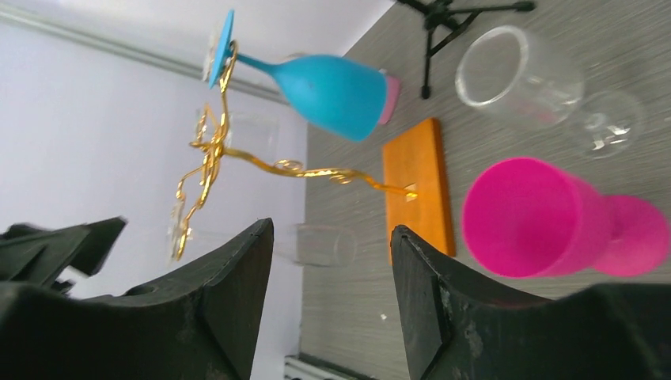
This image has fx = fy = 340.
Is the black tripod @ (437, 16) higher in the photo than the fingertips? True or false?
True
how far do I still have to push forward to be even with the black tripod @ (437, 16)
0.408 metres
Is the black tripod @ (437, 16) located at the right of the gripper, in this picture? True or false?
True
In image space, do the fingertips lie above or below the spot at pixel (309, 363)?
Above
